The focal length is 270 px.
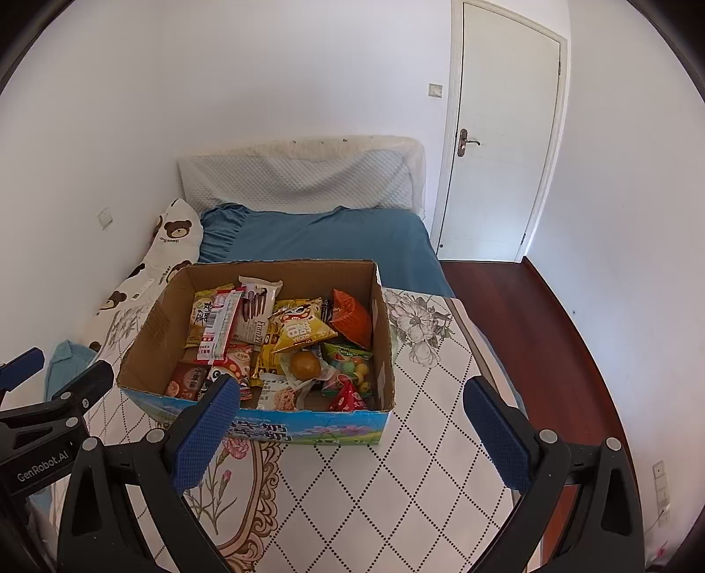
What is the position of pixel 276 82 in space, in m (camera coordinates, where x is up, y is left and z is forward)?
(1.177, 0.390, 1.089)

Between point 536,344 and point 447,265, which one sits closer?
point 536,344

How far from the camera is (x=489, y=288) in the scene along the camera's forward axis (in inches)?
67.87

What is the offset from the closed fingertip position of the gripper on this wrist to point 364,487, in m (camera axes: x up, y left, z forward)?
(-0.174, -0.017, 0.125)

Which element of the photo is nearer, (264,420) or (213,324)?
(264,420)

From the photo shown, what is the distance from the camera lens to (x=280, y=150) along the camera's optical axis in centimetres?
132.4

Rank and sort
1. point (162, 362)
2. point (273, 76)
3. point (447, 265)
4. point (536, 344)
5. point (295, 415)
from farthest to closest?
point (447, 265)
point (536, 344)
point (273, 76)
point (162, 362)
point (295, 415)

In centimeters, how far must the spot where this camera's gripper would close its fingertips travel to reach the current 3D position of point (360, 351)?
25.1

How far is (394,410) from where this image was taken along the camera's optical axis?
1.079ft

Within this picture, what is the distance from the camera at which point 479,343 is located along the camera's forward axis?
0.419 meters

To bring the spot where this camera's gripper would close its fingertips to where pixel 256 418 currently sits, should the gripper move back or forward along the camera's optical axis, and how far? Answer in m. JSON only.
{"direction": "forward", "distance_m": 0.102}

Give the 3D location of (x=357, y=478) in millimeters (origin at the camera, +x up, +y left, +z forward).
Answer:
(-203, -10, 263)

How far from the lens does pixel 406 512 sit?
0.230 m

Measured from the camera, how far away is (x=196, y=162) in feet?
4.312

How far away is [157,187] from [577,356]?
272.7 centimetres

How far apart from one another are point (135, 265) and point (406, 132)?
1.624 m

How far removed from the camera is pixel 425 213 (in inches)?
66.40

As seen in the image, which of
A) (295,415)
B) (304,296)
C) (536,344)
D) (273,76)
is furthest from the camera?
(536,344)

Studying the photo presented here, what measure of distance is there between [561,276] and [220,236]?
2208 millimetres

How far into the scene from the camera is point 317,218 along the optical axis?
1.438 meters

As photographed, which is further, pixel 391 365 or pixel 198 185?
pixel 198 185

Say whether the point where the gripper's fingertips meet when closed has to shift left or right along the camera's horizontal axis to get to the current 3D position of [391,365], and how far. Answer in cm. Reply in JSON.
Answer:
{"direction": "right", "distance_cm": 4.1}

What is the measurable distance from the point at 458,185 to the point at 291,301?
1.561 meters

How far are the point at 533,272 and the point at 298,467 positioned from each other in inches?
87.52

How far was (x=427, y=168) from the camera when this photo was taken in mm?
1473

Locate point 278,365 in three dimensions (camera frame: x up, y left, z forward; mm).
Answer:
(-88, 94, 353)

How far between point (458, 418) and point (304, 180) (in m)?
1.440
